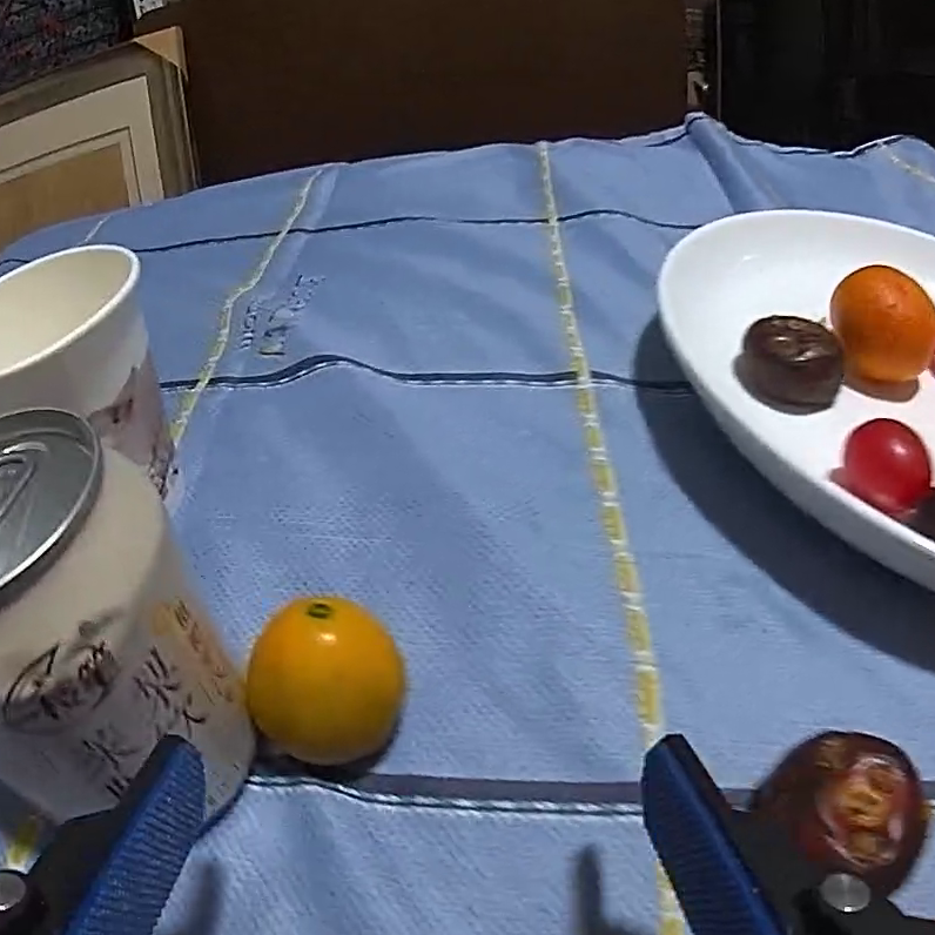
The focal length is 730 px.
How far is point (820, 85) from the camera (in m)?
0.860
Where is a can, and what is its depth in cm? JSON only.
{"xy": [29, 592], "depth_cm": 10.2}
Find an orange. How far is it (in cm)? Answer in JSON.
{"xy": [323, 667], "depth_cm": 15.3}
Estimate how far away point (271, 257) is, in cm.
37.0
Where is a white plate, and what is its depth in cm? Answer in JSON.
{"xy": [740, 269], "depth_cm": 27.2}
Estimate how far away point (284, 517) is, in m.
0.227
